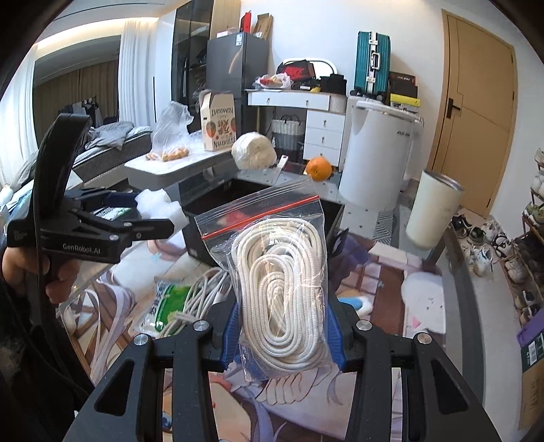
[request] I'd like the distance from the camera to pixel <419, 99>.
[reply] 134.7 cm
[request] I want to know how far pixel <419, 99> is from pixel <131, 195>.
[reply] 226.6 cm
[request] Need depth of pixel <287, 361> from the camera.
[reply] 9.0 cm
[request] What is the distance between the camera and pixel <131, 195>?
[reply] 20.5 cm
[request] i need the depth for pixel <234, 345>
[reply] 8.0 cm
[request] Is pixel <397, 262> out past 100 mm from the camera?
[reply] yes
